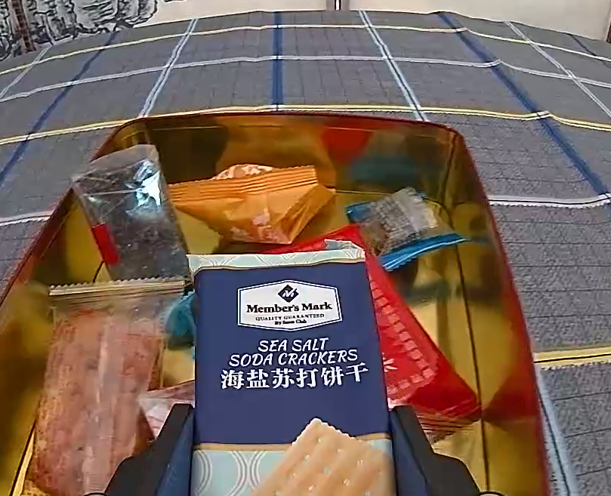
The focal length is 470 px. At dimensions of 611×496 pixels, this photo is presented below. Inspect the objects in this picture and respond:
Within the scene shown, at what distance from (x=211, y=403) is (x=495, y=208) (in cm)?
20.6

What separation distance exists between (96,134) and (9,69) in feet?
1.061

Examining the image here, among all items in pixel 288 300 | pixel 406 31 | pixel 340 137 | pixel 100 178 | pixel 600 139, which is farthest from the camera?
pixel 406 31

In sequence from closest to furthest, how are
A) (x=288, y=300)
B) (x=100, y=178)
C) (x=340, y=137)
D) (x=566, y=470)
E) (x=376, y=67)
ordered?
1. (x=288, y=300)
2. (x=566, y=470)
3. (x=100, y=178)
4. (x=340, y=137)
5. (x=376, y=67)

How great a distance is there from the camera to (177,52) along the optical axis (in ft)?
1.458

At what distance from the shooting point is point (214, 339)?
11.5cm

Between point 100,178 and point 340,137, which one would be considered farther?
point 340,137

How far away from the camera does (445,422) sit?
0.153 m

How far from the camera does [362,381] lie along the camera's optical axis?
110 millimetres

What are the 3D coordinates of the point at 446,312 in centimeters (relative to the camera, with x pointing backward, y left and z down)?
(-20.0, -6.3, 2.8)

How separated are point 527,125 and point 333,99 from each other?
153 millimetres

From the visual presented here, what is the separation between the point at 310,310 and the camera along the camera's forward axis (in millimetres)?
120

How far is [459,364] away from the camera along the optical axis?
18.0cm

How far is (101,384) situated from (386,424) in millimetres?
101

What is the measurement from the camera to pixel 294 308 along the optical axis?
0.120m

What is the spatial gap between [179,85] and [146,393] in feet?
0.995

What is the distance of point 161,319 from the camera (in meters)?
0.170

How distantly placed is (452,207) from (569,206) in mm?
96

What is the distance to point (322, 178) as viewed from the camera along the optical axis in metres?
0.249

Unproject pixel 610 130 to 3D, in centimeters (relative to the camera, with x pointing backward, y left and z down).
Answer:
(-33.6, -26.6, -11.0)

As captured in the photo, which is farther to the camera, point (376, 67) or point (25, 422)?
point (376, 67)

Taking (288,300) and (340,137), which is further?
(340,137)

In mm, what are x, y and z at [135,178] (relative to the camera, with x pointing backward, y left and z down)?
(-178, 68, -29)
